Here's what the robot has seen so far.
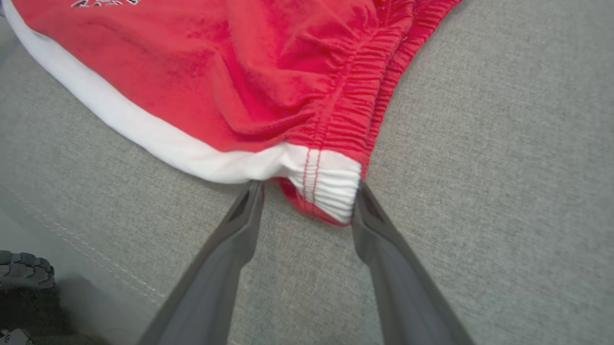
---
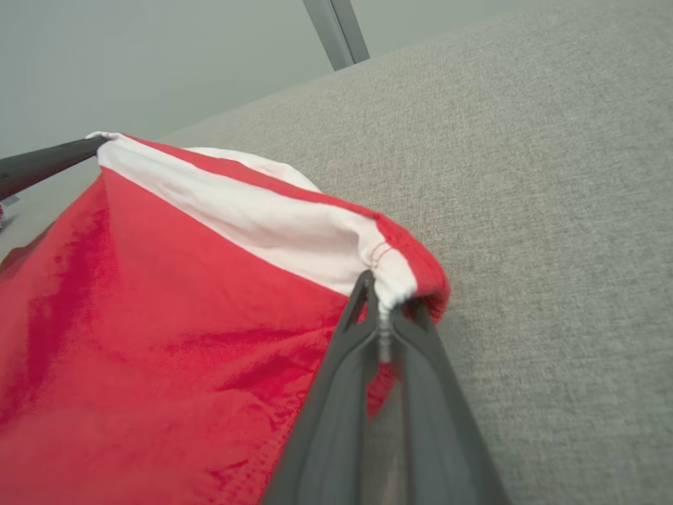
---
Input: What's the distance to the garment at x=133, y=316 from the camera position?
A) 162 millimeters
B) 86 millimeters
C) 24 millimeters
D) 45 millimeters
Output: A) 162 millimeters
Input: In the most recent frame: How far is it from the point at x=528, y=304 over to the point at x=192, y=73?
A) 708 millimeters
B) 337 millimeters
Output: A) 708 millimeters
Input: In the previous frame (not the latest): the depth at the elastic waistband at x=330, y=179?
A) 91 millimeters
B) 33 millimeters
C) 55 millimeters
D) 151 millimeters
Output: A) 91 millimeters
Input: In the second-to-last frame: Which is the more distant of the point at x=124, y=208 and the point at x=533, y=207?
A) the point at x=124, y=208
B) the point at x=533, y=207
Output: A) the point at x=124, y=208
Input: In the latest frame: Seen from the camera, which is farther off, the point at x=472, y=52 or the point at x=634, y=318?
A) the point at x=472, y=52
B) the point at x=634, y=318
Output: A) the point at x=472, y=52
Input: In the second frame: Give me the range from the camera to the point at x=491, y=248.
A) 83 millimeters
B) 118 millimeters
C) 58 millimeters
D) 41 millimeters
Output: B) 118 millimeters
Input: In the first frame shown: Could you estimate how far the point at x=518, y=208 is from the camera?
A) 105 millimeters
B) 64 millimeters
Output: A) 105 millimeters
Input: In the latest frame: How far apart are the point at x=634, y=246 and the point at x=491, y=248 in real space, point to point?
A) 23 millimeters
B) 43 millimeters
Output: B) 43 millimeters
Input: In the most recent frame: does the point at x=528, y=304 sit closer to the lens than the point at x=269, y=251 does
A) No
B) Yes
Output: B) Yes
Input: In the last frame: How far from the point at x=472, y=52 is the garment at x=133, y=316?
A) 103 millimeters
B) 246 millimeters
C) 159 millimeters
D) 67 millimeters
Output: B) 246 millimeters
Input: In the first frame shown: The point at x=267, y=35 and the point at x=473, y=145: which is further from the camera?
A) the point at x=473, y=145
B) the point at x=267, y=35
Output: B) the point at x=267, y=35
